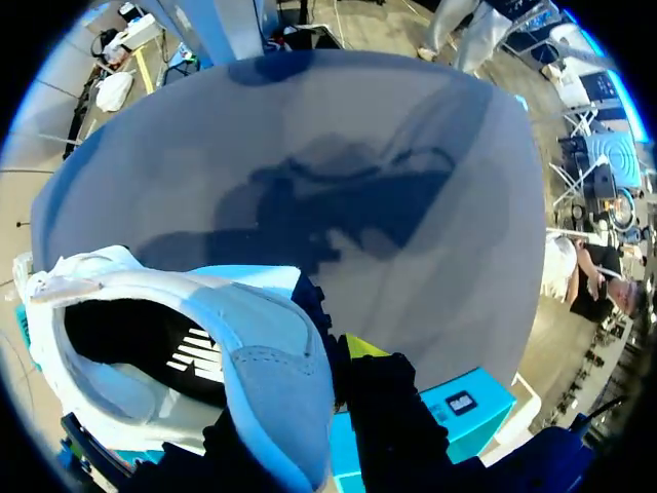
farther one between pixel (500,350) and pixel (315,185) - Pixel (500,350)
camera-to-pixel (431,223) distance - 29 centimetres
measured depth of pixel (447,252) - 30 centimetres
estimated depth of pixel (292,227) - 27 centimetres
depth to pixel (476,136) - 28 centimetres
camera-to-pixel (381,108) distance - 26 centimetres
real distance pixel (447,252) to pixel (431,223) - 5 centimetres
